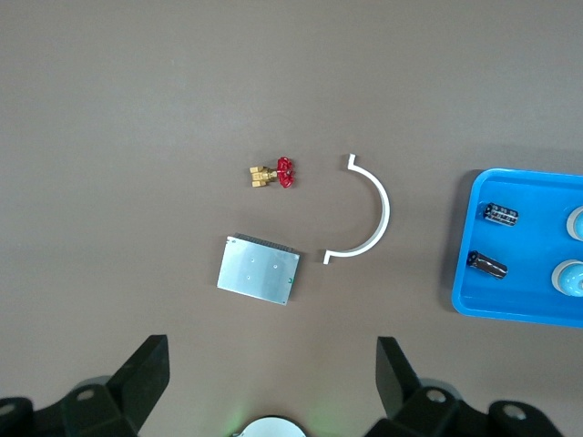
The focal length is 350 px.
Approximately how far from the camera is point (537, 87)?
1.895ft

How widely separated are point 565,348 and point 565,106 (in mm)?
440

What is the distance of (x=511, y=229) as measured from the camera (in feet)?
2.039

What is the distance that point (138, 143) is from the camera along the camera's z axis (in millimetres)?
630

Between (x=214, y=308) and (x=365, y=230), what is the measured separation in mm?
324

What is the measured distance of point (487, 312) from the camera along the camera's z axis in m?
0.623

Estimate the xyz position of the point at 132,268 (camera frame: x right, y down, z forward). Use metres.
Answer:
(-0.311, 0.088, 0.675)

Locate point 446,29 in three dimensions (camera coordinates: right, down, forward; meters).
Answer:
(0.248, -0.314, 0.569)

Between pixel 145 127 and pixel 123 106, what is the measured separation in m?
0.052

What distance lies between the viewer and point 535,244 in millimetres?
624

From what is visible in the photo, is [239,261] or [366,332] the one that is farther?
[366,332]

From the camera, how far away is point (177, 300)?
683 mm

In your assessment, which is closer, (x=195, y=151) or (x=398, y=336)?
(x=195, y=151)

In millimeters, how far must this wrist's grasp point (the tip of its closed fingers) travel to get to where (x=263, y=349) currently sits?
562

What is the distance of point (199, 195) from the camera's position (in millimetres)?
642

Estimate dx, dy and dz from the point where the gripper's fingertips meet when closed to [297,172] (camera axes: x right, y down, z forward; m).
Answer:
(0.016, -0.150, 0.460)

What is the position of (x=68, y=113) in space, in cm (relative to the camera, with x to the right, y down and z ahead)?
(-40.4, -19.5, 62.6)

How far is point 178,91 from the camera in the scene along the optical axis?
609 millimetres

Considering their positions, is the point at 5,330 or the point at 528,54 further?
the point at 5,330

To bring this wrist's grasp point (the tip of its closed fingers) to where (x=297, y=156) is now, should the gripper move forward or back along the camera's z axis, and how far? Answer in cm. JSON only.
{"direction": "forward", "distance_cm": 45.5}

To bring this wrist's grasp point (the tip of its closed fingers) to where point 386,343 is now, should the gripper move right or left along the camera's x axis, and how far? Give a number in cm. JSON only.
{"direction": "right", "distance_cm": 4.7}

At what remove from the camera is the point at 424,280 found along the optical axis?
2.131ft

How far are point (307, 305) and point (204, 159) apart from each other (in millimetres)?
329

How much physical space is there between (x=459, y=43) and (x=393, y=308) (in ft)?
1.543
